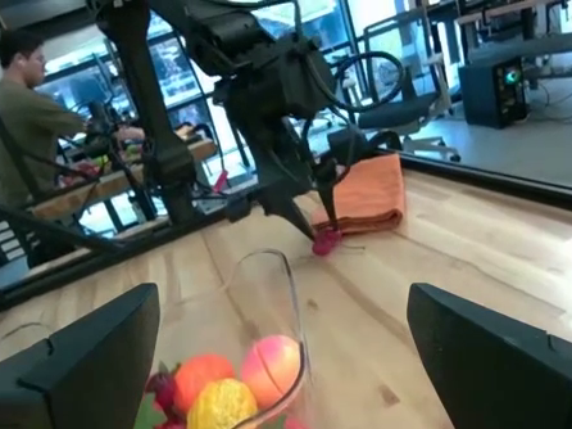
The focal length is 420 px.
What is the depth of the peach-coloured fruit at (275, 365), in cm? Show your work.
Real size ≈ 4.7 cm
Opposite edges: (246, 385), (300, 349)
Size in the image = √((300 − 246)² + (385 − 349)²) = 65 px
Distance = focal length × real size / size in the image = 420 × 4.7 / 65 = 30.4 cm
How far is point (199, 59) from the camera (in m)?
0.45
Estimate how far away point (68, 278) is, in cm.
73.0
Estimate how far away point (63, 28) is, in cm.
382.0
